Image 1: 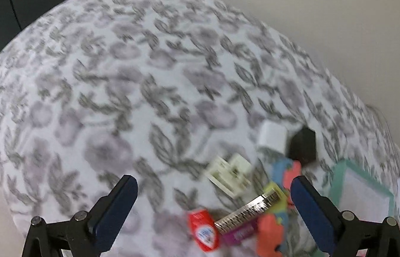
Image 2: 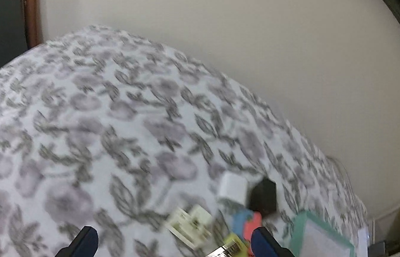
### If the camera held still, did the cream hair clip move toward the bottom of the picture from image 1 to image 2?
yes

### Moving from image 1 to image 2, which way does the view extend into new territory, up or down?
up

